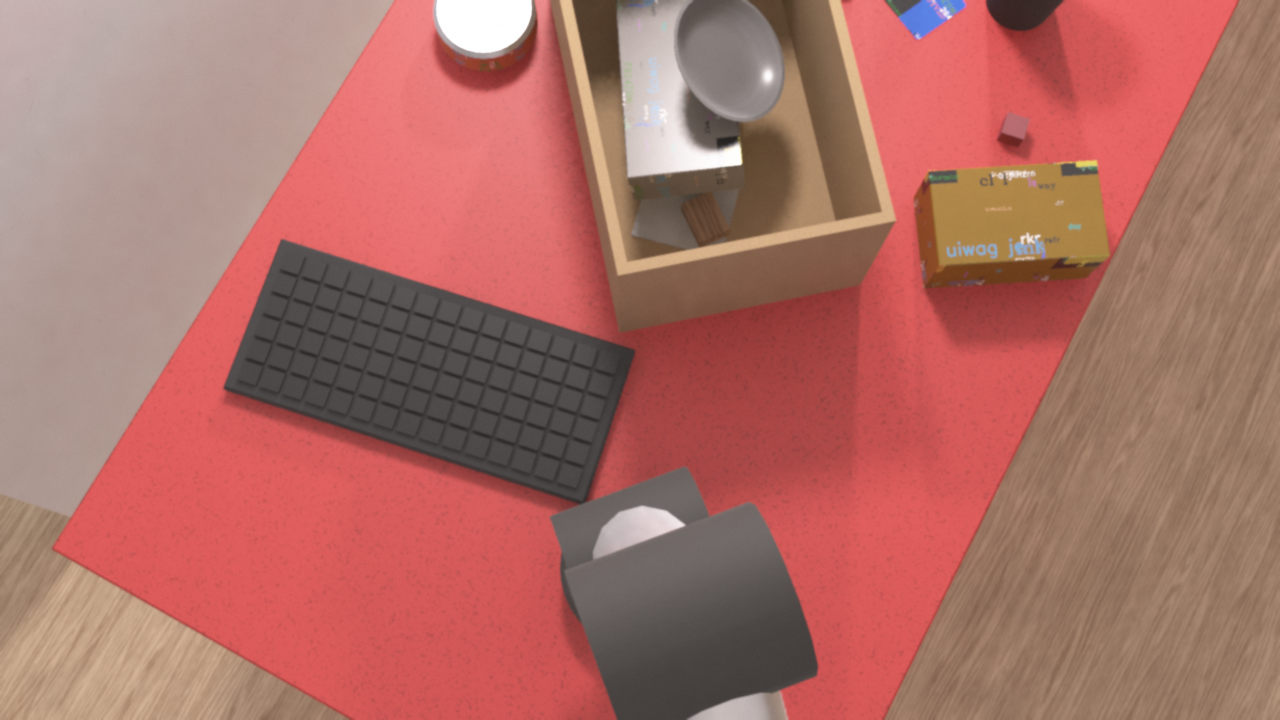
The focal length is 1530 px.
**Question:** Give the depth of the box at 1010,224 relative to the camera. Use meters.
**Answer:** 1.19 m

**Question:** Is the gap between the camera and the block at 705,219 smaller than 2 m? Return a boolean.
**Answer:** true

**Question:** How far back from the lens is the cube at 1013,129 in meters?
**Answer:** 1.25 m

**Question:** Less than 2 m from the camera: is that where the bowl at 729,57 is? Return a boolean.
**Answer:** true

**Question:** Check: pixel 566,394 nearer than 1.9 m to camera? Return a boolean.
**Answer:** true

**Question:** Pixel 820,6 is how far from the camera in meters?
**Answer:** 1.15 m

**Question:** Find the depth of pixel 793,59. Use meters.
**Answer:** 1.28 m

